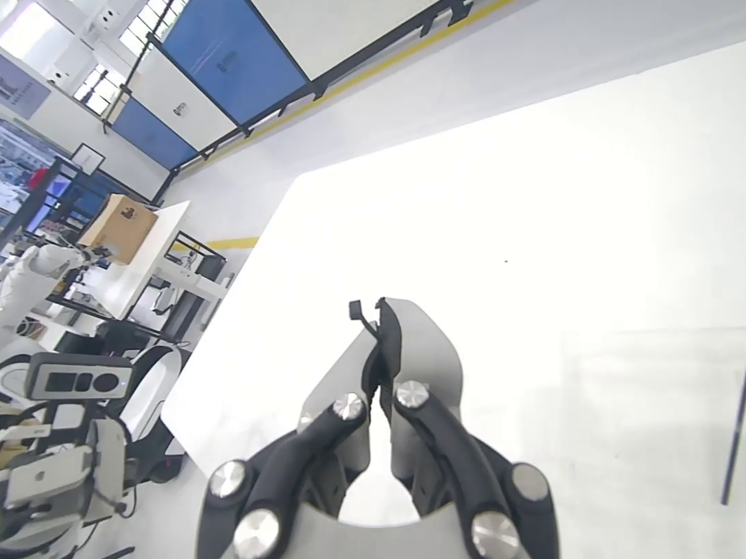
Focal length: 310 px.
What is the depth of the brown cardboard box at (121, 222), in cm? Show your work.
Actual size: about 30.0 cm
Opposite edges: (106, 248), (134, 201)
Size in pixels = sqrt((134 - 106)^2 + (248 - 201)^2) = 55 px
Distance from the camera = focal length * actual size / size in pixels = 310 * 30.0 / 55 = 169.1 cm
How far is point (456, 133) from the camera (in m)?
0.438
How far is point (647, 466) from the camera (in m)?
0.192
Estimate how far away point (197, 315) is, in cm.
216.5
